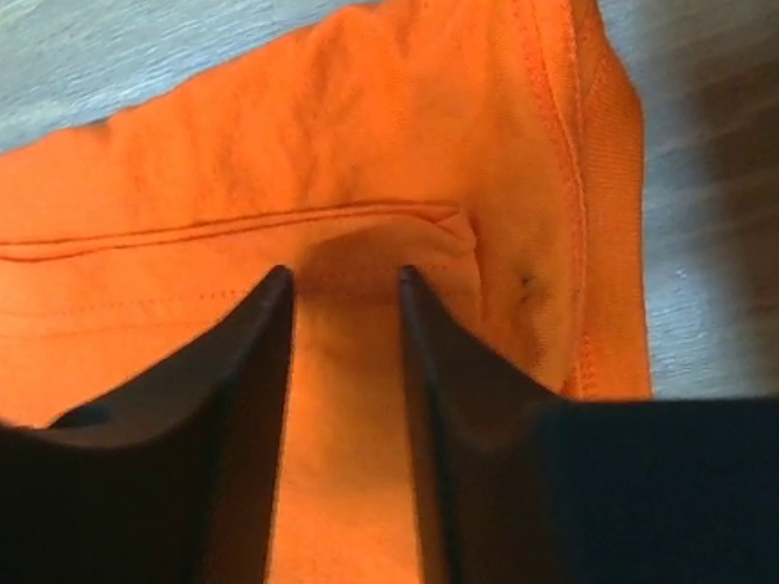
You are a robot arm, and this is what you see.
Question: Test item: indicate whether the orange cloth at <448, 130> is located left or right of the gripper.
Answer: In the photo, the orange cloth at <448, 130> is found to the right of the gripper.

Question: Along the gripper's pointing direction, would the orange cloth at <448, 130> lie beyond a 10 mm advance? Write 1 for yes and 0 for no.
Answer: 1

